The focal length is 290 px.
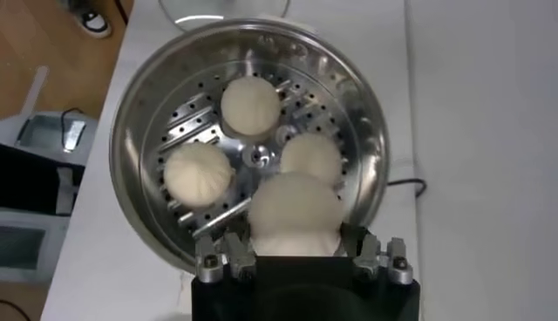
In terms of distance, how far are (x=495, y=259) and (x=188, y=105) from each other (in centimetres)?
58.5

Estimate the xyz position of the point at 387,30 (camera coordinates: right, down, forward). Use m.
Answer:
(0.238, -0.297, 0.640)

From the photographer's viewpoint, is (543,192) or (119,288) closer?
(119,288)

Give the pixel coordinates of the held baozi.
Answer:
(295, 214)

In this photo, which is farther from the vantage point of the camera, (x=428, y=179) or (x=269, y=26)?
(x=428, y=179)

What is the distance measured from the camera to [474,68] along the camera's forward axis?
2.061 feet

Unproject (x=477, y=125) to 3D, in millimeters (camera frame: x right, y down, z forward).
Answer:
(405, -76, 588)

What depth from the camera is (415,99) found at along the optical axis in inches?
23.14

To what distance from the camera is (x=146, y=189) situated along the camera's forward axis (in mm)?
337

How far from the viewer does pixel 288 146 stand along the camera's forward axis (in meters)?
0.357

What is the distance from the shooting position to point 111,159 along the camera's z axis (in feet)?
0.926

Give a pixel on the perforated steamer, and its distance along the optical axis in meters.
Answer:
(139, 113), 0.329 meters

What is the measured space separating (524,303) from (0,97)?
6.166 ft

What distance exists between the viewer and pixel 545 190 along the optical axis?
56.1cm

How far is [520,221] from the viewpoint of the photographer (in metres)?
0.537

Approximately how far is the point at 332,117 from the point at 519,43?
0.593 meters

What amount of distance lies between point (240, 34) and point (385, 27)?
16.91 inches

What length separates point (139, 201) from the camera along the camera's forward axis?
0.311m

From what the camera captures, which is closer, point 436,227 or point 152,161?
point 152,161
